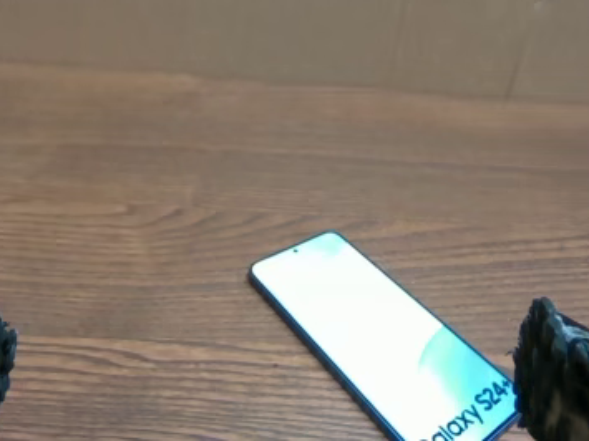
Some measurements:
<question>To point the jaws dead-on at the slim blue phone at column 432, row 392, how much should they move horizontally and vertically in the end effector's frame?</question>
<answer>3 in right, 6 in down</answer>
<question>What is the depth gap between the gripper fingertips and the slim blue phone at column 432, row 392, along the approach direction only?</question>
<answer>roughly 5 in</answer>
